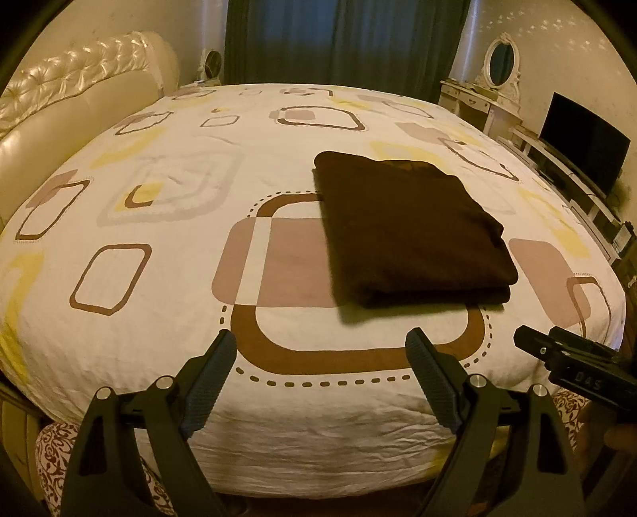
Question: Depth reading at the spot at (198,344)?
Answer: 0.159 m

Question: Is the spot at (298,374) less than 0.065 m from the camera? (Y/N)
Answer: N

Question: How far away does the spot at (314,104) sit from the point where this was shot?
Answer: 0.710 m

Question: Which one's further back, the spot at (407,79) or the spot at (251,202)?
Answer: The spot at (407,79)

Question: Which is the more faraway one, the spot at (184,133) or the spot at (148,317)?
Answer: The spot at (184,133)

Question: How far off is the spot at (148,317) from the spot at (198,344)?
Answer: 0.059 m

